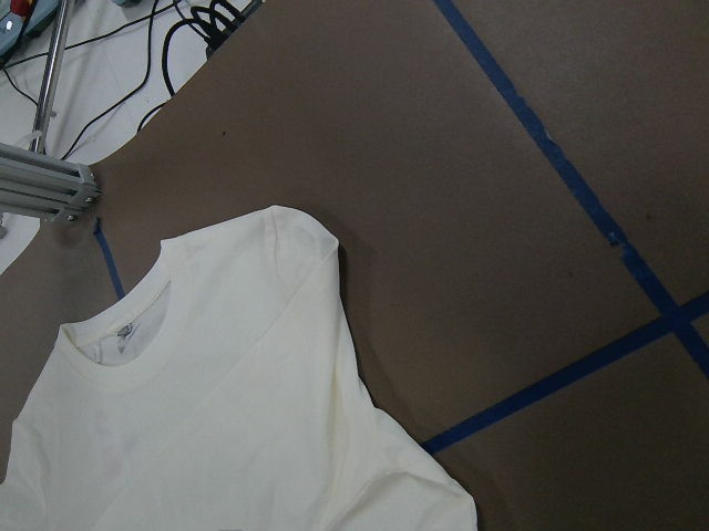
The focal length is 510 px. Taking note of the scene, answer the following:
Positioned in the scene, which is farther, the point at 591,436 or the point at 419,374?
the point at 419,374

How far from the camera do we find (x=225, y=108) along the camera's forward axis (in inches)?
18.72

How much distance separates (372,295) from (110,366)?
0.979 ft

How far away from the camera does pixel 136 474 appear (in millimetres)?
477

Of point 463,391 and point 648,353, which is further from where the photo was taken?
point 463,391

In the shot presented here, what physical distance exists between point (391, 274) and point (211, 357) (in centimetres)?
18.5

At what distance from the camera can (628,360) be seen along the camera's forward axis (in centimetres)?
30.2

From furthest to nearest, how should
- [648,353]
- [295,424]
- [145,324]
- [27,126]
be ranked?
[27,126]
[145,324]
[295,424]
[648,353]

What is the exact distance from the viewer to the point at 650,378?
0.296 meters

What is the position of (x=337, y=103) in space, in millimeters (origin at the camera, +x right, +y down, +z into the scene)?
(-15, -131, 418)

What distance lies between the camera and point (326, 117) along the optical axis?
42.2 cm

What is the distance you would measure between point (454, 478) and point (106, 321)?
37.4 cm

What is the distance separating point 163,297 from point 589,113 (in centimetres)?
39.1

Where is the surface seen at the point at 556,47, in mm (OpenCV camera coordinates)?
(134, -145, 340)

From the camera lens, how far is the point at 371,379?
0.379m

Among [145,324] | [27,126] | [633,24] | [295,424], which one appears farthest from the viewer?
[27,126]

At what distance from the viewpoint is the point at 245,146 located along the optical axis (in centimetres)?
45.9

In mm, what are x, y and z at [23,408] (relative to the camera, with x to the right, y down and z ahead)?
(-371, 162, 571)

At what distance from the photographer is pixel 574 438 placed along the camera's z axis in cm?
31.1

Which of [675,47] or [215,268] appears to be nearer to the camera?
[675,47]

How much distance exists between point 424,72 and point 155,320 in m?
0.330

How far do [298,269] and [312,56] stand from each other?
181mm

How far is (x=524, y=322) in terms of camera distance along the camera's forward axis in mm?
331
